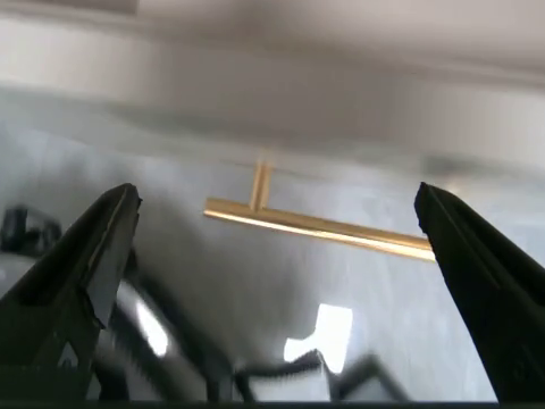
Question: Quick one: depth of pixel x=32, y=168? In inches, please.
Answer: about 26.1 inches

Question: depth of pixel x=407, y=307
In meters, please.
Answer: about 0.641 meters

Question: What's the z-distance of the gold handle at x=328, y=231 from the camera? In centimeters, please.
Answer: about 29.5 centimeters

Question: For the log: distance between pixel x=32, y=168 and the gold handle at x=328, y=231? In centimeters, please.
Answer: about 62.0 centimeters

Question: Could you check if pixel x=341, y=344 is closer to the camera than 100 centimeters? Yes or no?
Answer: yes

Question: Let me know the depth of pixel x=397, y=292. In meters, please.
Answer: about 0.642 meters

